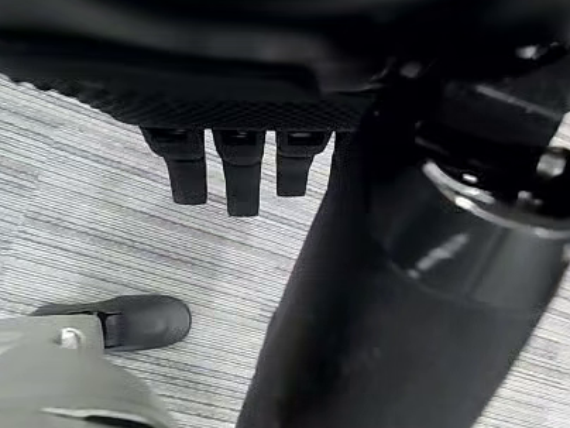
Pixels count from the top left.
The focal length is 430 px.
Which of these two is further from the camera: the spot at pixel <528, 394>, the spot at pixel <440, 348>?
spot at pixel <528, 394>
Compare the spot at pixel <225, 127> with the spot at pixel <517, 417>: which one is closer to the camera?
spot at pixel <225, 127>
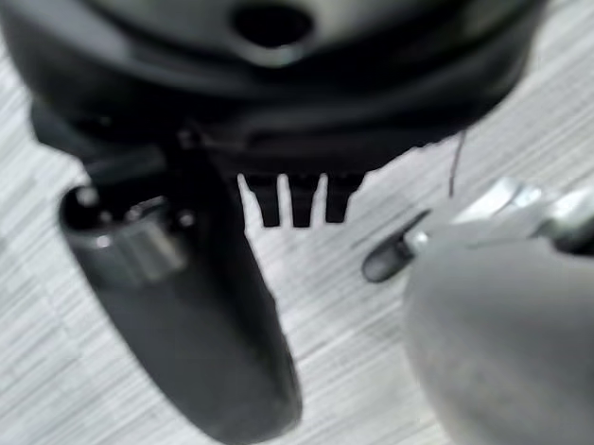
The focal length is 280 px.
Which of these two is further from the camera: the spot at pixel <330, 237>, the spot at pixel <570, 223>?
spot at pixel <330, 237>
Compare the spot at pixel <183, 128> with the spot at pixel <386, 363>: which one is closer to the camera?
spot at pixel <183, 128>
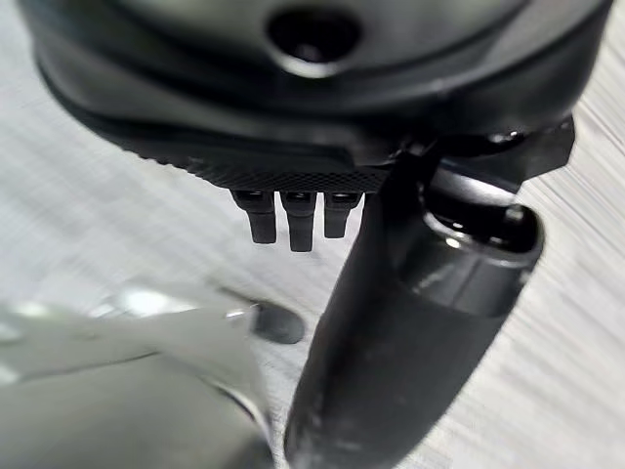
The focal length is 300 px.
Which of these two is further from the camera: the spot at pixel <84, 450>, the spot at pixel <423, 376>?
spot at pixel <84, 450>
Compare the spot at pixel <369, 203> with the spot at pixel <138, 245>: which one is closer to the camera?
spot at pixel <369, 203>
